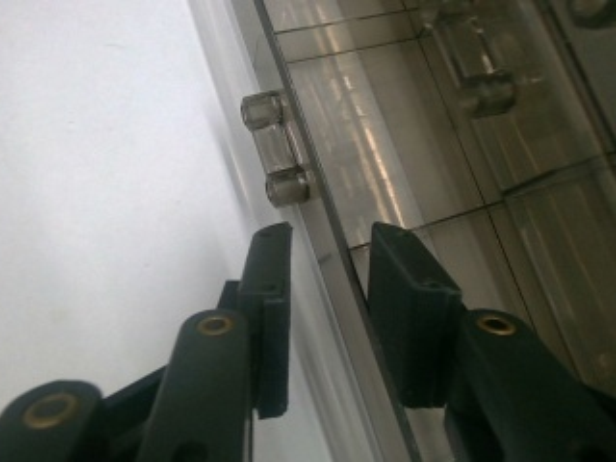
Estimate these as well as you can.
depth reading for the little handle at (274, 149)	0.117 m
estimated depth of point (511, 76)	0.101 m
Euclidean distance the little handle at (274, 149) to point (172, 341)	0.064 m
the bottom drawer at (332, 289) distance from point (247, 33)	0.092 m
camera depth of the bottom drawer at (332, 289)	0.120 m
